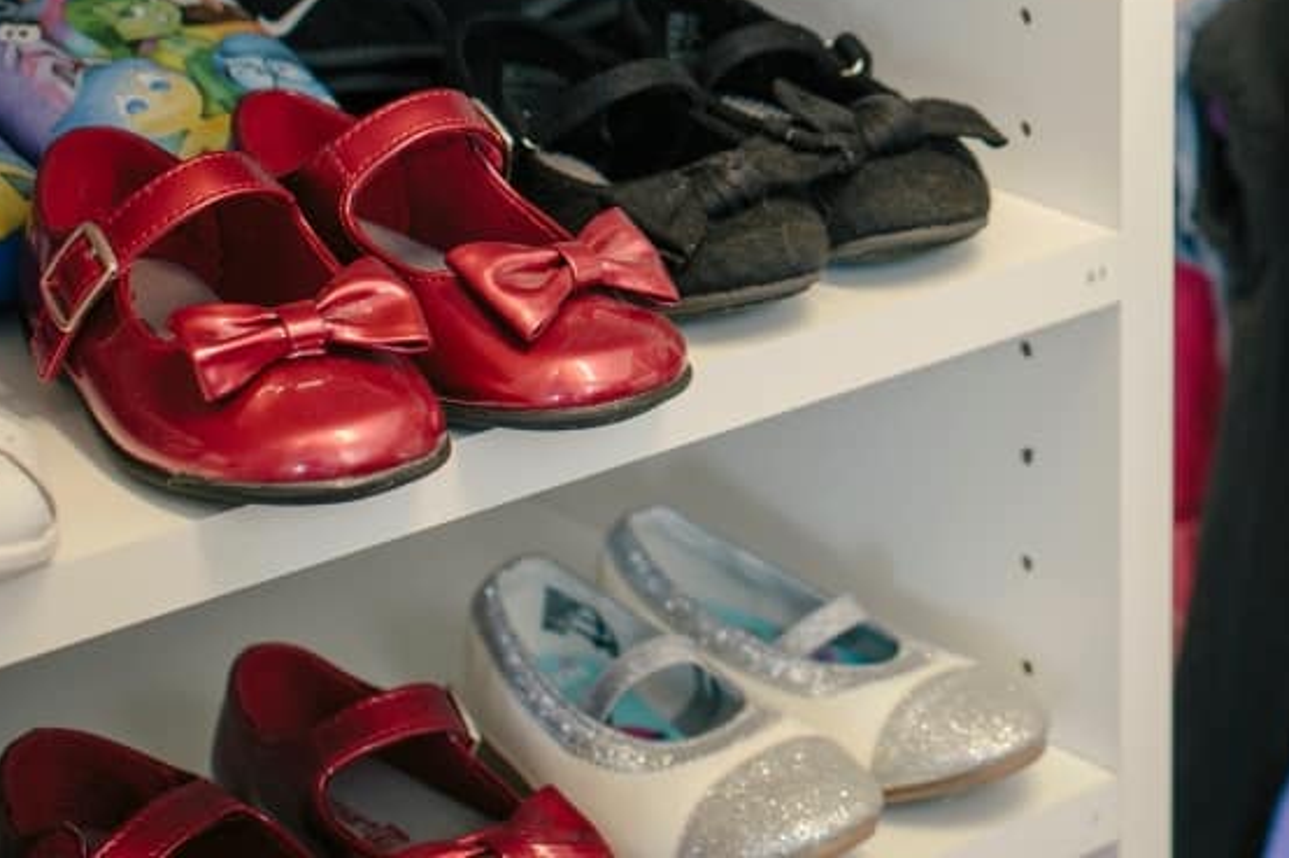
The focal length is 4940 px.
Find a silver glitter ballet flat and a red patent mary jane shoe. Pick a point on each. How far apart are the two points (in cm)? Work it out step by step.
Silver glitter ballet flat: at (824, 659), depth ≈ 158.3 cm
Red patent mary jane shoe: at (478, 256), depth ≈ 135.9 cm
Gap across the image ≈ 16.2 cm
Depth gap = 158.3 - 135.9 = 22.4 cm
Total distance = √(gap across the image² + depth gap²) = √(16.2² + 22.4²) = 27.6 cm
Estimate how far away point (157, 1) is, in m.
1.52
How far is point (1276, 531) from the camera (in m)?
1.80
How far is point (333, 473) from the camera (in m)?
1.31
